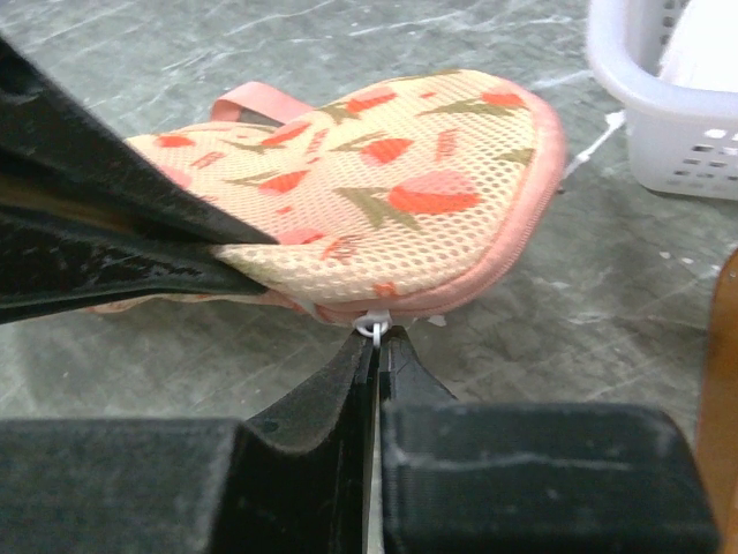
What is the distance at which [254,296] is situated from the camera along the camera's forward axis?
138 millimetres

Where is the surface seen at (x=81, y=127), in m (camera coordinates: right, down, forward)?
(-0.051, -0.027, 0.092)

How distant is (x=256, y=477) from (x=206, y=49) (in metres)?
0.419

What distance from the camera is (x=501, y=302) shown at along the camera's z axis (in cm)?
25.5

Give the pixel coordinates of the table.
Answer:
(594, 272)

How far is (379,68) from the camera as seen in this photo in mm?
343

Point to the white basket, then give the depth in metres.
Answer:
[710,140], 0.189 metres

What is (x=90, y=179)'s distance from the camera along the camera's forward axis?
0.094 m

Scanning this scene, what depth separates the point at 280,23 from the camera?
386 mm

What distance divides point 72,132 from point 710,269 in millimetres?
267

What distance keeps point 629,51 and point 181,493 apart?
0.706ft

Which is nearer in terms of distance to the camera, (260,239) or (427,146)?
(260,239)

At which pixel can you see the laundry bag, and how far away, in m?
(388, 185), 0.154 m

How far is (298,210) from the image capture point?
0.540ft

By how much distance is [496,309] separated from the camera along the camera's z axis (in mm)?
254

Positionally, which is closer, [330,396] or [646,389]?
[330,396]

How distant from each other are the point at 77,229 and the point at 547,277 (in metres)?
0.216

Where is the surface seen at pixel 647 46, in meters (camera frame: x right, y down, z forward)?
(0.158, -0.130, 0.270)

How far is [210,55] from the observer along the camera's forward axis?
0.389m

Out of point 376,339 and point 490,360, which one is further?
point 490,360
